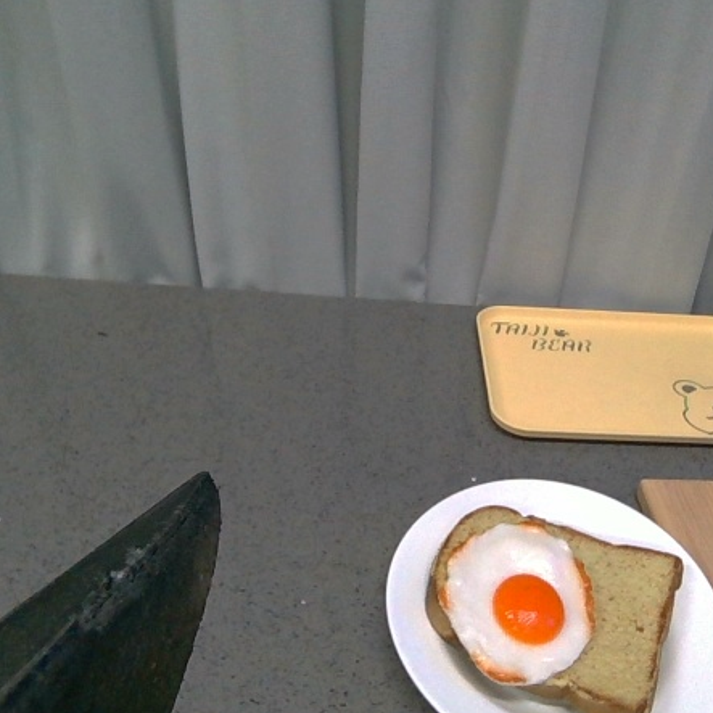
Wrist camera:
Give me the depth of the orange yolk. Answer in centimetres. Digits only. 34.6
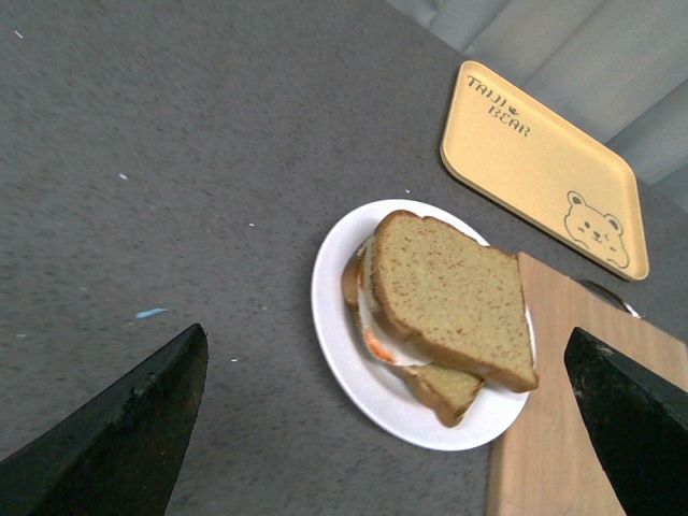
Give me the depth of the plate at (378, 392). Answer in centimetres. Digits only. 29.0
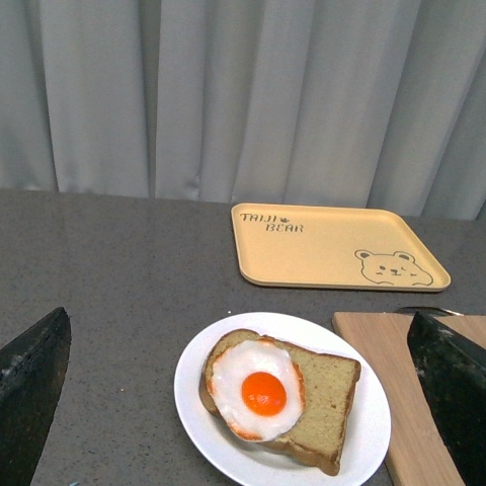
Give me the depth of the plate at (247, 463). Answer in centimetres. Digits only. 32.7
